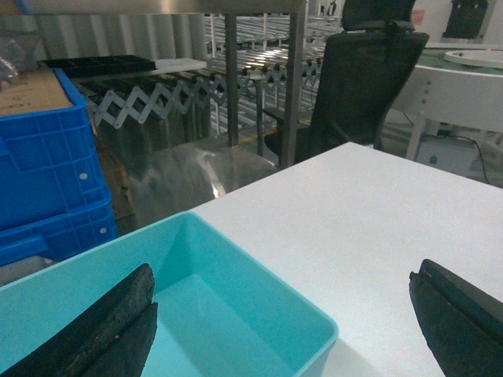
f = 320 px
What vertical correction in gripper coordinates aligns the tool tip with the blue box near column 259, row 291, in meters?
0.181 m down.
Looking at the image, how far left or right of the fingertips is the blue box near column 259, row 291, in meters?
0.007 m to the left.
